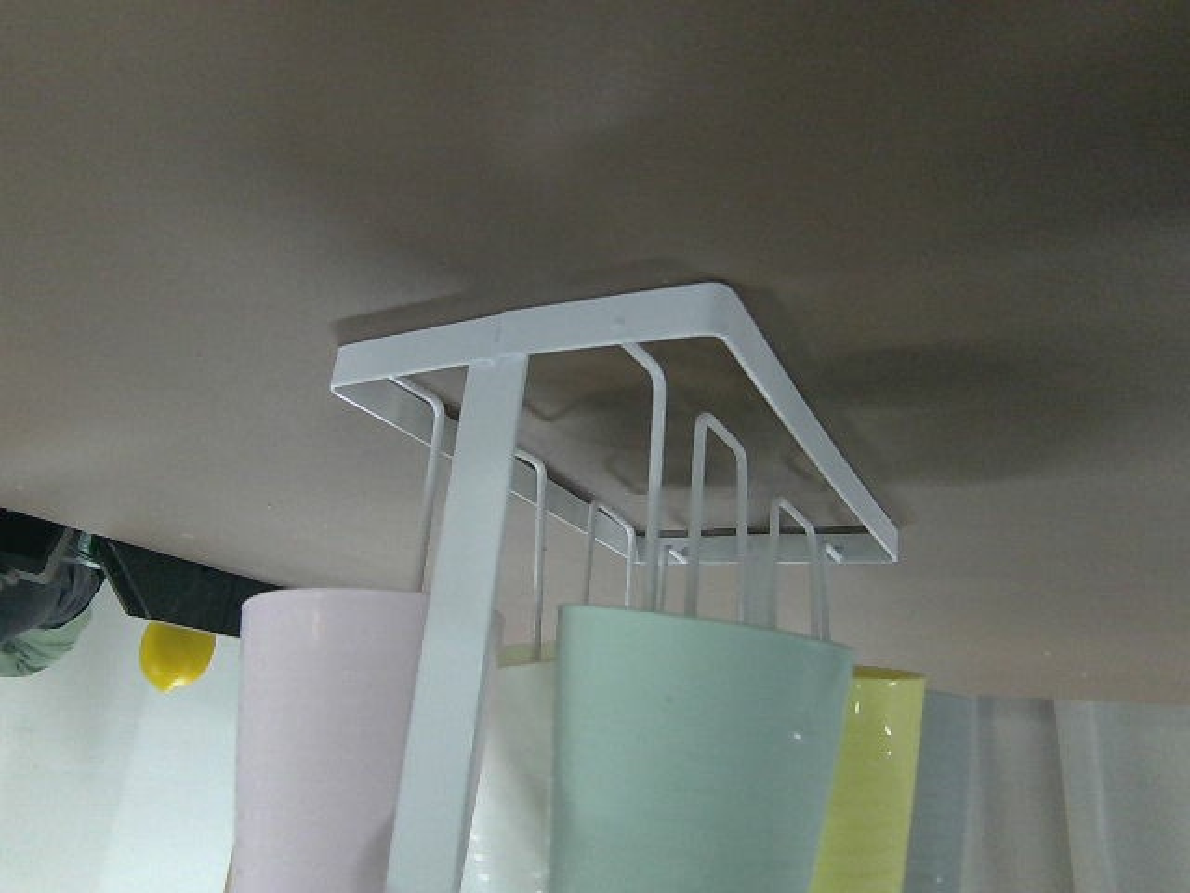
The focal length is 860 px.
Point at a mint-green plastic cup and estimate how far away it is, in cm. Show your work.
Location: (700, 726)
Opposite edges: (556, 748), (833, 759)
Span in pixels = √((833 − 556)² + (759 − 748)²) = 277 px
True span ≈ 6.6 cm
Distance from the camera = focal length × true span / span in pixels = 860 × 6.6 / 277 = 20.5 cm
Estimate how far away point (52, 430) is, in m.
0.38
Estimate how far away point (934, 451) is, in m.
0.30
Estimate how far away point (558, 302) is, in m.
0.23
